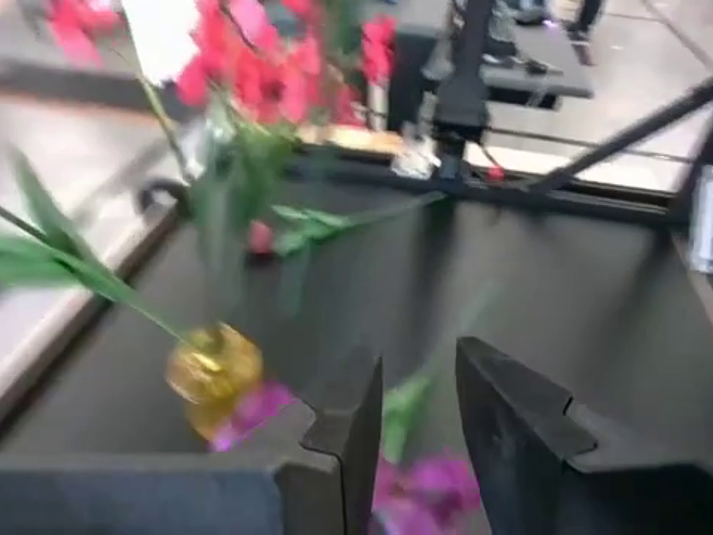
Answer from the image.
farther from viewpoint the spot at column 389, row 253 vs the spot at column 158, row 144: spot at column 158, row 144
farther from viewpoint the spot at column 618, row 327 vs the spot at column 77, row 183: spot at column 77, row 183
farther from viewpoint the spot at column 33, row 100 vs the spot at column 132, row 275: spot at column 33, row 100
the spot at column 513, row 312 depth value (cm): 56.5
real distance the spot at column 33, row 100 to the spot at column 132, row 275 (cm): 278.7
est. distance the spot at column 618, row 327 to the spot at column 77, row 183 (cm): 225.4
